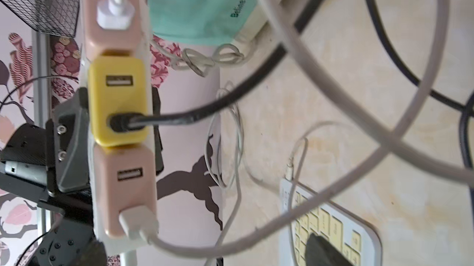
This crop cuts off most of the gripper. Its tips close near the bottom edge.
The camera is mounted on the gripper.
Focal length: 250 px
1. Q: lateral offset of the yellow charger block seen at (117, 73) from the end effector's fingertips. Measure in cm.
left: 4.3
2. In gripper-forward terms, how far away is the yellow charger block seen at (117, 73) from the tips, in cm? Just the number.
5.3
